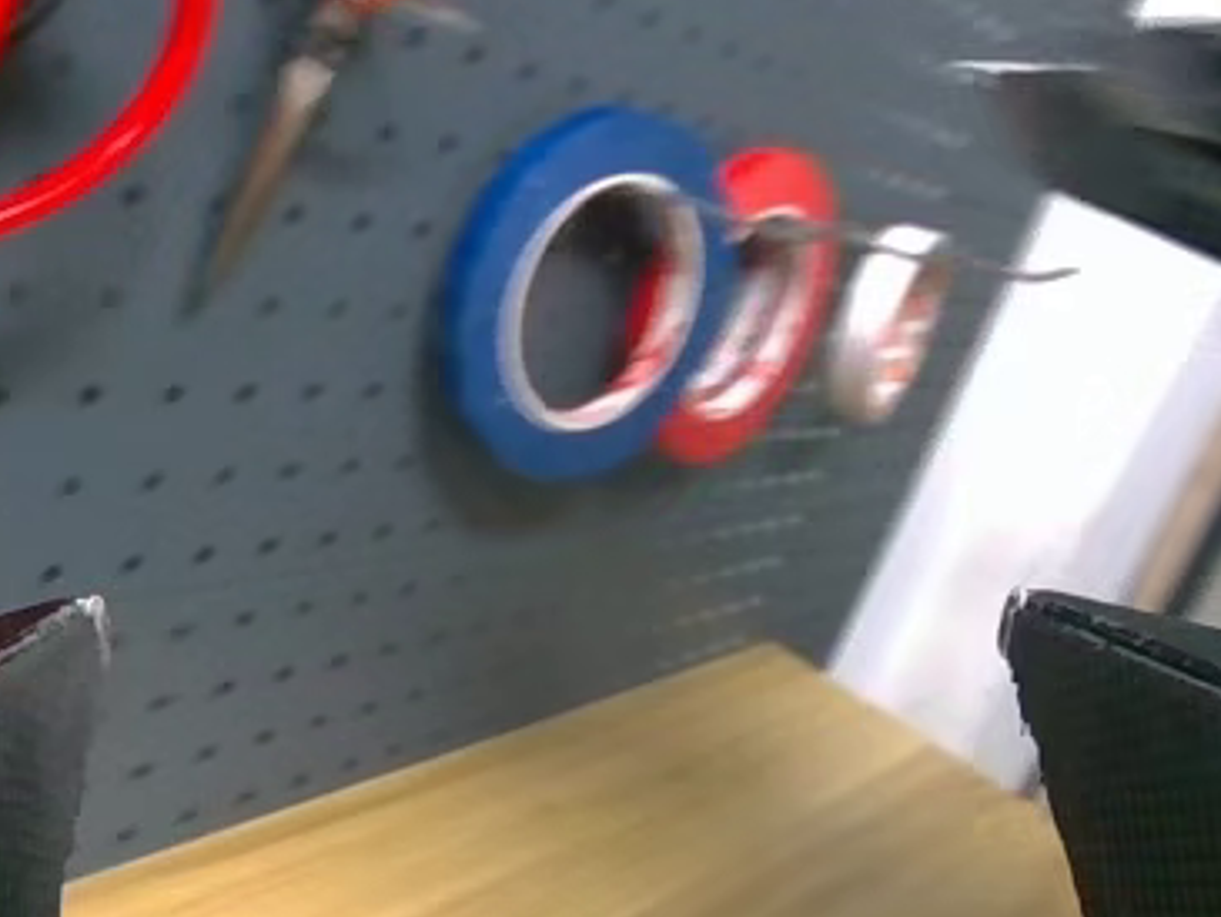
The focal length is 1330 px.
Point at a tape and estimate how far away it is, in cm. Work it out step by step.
Location: (607, 152)
Endpoints: (499, 463), (669, 121)
Apparent size = sqrt((669 - 499)^2 + (463 - 121)^2) = 382 px
Physical size ≈ 11.5 cm
Distance from the camera = focal length * physical size / apparent size = 1330 * 11.5 / 382 = 40.0 cm
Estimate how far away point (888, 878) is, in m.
0.543
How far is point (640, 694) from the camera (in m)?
0.614
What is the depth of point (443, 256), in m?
0.368
